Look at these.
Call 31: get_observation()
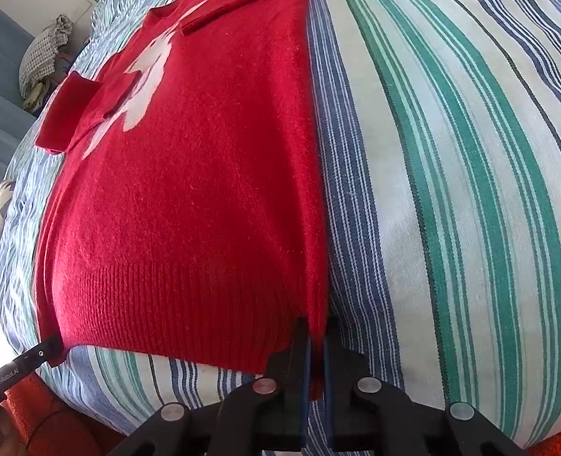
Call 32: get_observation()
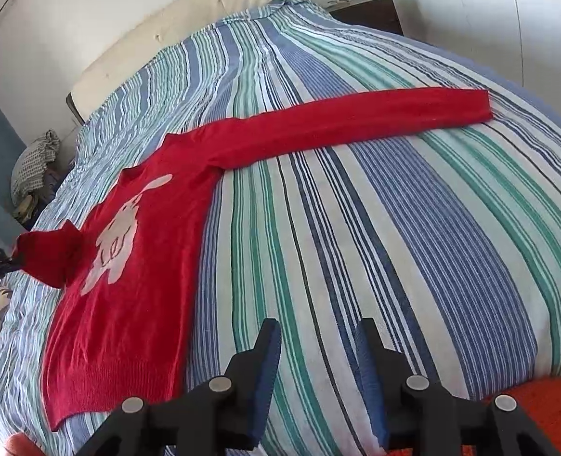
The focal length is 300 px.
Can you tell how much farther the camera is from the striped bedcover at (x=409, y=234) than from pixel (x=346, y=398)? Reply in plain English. by 4.1 cm
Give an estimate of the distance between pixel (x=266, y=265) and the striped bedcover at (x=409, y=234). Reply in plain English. Estimated: 11.2 cm.
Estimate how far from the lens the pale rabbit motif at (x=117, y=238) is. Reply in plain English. Its depth is about 40.1 cm.
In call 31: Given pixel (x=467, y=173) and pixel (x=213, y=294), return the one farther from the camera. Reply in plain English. It's pixel (x=213, y=294).
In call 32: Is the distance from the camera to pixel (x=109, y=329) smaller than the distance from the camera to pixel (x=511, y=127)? No
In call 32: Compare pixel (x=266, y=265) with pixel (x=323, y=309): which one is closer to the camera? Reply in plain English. It looks like pixel (x=323, y=309) is nearer.
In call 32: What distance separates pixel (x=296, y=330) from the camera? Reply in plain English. Depth: 18.4 cm.
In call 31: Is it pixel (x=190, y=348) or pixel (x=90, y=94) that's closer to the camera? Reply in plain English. Looks like pixel (x=190, y=348).
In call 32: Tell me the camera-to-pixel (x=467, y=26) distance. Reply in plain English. It's roughly 98.8 cm from the lens.
